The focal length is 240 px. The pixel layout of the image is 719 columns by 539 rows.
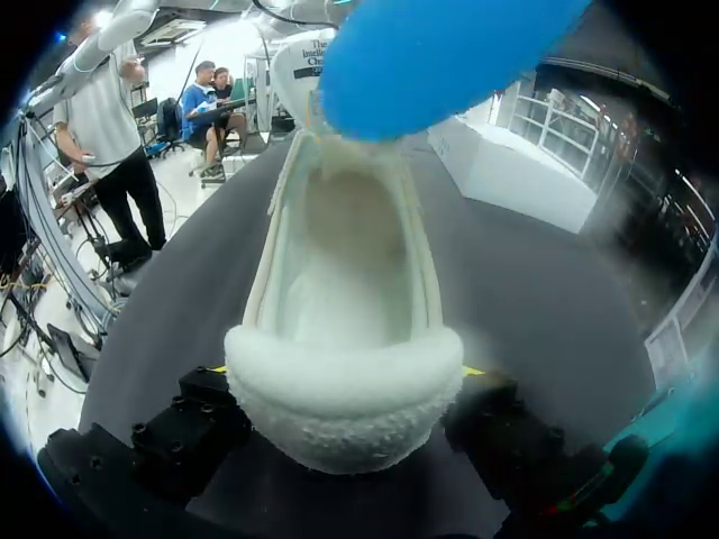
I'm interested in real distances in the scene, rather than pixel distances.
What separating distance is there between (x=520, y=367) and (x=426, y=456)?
102 mm

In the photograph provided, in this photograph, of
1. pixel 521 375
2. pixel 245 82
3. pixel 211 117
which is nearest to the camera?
pixel 521 375

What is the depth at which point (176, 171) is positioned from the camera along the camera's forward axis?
7.365 feet

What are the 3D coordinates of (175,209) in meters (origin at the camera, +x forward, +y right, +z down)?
(1.619, -1.557, -0.542)

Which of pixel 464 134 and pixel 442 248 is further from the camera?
pixel 464 134

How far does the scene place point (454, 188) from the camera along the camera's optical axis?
0.34m

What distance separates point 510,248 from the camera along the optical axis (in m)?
0.24

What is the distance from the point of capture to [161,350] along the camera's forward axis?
128mm

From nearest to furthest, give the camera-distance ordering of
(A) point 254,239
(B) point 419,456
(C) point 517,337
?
(B) point 419,456, (C) point 517,337, (A) point 254,239

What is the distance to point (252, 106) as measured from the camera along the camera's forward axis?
1589 millimetres

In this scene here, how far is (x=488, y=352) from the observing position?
151 millimetres

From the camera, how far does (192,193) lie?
1.81 metres

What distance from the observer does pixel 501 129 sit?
0.49 meters

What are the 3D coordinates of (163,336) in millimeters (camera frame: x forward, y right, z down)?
(137, -148, 51)

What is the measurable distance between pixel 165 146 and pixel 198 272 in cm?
439.8

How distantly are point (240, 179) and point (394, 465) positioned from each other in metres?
0.39

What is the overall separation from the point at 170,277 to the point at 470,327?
0.27m

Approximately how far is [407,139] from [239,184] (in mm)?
442

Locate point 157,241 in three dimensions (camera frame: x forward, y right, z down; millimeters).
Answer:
(1115, -1223, -182)

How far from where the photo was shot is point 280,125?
192.2 cm

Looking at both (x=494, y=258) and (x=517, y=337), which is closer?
(x=517, y=337)

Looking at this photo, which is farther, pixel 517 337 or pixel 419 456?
pixel 517 337
